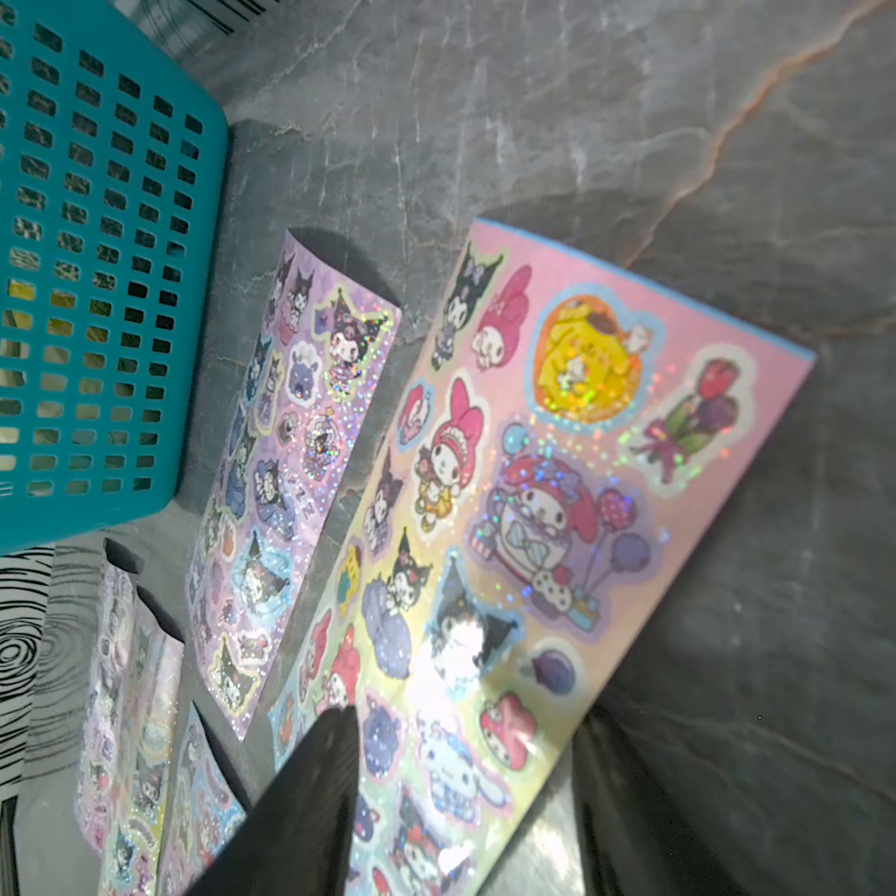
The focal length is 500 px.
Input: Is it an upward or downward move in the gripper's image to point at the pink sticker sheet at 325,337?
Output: up
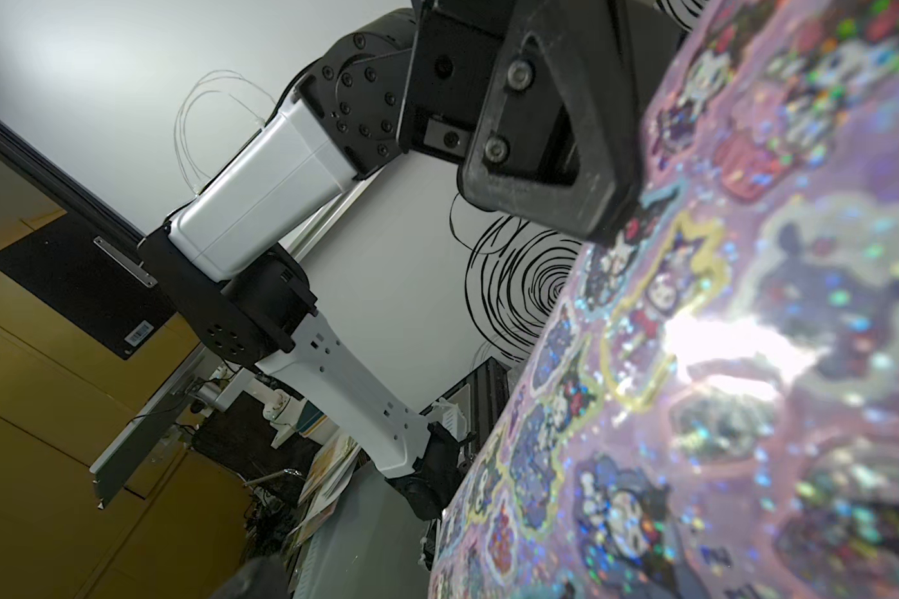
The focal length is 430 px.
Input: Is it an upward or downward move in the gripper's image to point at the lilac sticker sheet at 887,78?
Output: up
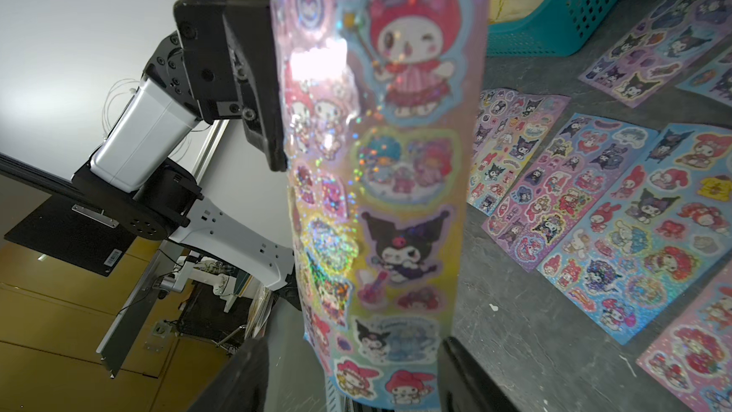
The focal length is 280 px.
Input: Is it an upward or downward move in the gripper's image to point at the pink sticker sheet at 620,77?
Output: up
